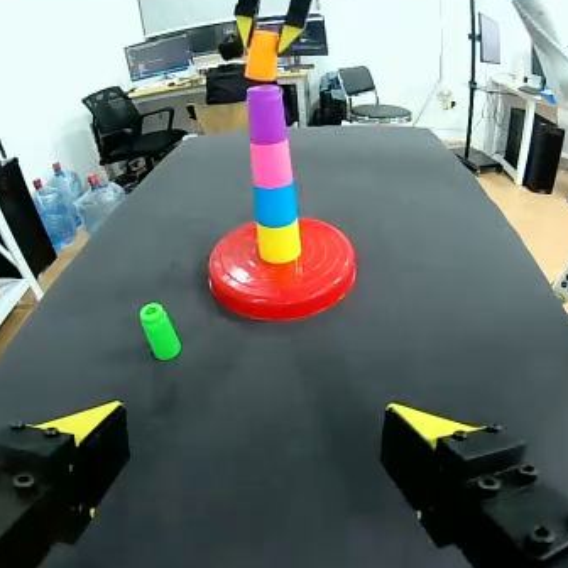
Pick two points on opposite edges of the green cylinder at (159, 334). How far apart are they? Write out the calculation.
Actual span: about 5.8 cm
Edge pixels: (145, 305), (172, 358)
Span in pixels = sqrt((172 - 145)^2 + (358 - 305)^2) = 59 px
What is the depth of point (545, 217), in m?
1.817
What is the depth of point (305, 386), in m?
0.295
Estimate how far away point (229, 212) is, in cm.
56.4
